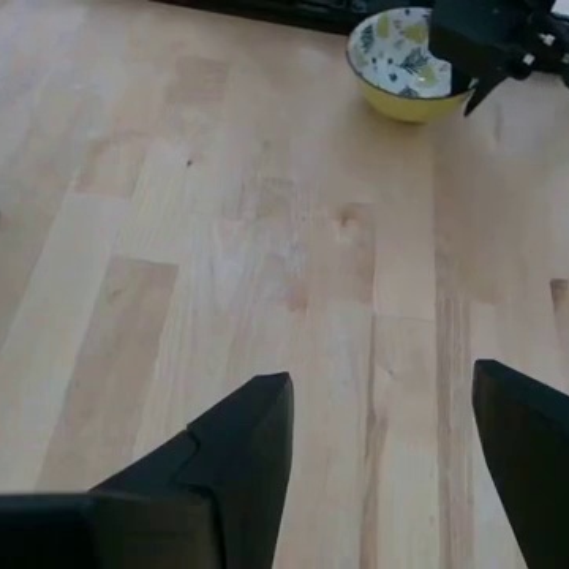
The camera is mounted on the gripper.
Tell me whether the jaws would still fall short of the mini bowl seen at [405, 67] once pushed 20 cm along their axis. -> yes
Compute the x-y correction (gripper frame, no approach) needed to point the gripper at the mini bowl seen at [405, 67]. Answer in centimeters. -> right 5.5; up 8.7
